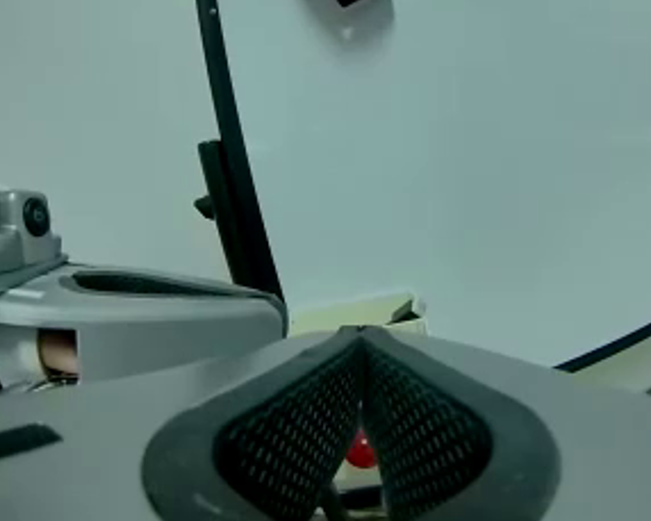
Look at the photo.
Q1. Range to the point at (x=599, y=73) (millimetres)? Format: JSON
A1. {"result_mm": 253}

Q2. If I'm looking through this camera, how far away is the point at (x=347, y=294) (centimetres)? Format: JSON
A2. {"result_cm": 33.4}

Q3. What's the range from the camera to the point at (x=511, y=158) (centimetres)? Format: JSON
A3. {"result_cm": 28.6}

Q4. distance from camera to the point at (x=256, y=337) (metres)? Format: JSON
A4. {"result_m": 0.131}

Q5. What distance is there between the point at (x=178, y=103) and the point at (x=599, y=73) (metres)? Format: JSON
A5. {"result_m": 0.503}

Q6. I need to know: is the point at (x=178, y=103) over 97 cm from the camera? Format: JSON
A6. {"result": false}

